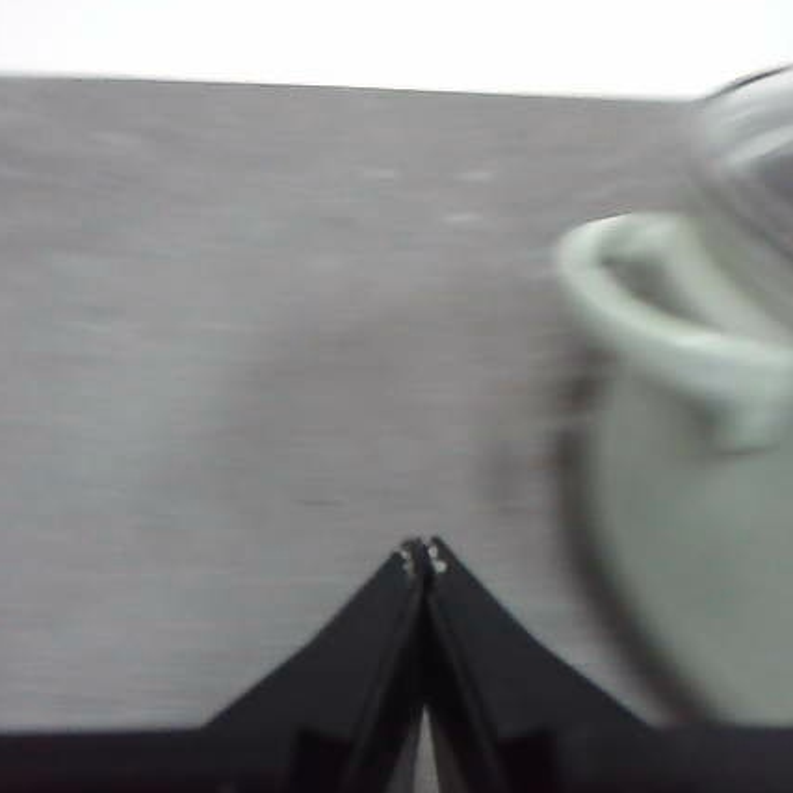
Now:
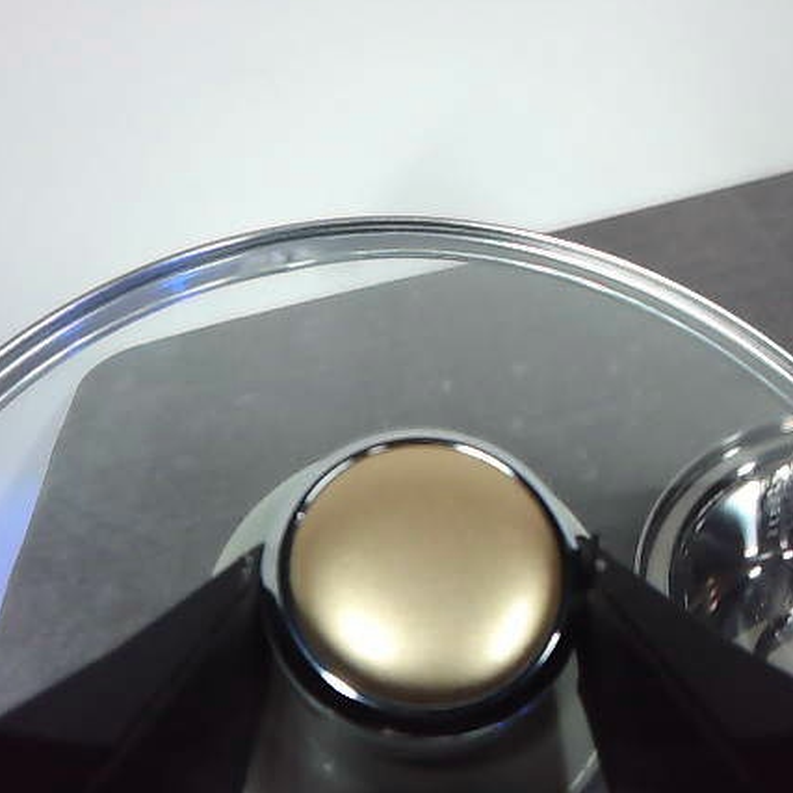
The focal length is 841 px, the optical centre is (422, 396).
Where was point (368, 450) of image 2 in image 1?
moved
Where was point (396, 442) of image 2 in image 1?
moved
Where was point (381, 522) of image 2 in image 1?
moved
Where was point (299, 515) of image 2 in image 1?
moved
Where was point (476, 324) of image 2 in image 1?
[423, 131]
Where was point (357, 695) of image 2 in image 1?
moved
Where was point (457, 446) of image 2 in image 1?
moved
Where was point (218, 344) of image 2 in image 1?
[92, 87]
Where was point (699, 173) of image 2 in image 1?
[699, 64]
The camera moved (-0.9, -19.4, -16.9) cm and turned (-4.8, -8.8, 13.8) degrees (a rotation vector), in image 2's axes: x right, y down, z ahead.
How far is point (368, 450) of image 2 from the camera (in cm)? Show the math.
In image 1: it moved, so can't triangulate
Depth by eye ~ 11.6 cm
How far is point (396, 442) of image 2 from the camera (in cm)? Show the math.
In image 1: it moved, so can't triangulate
Depth by eye ~ 11.7 cm
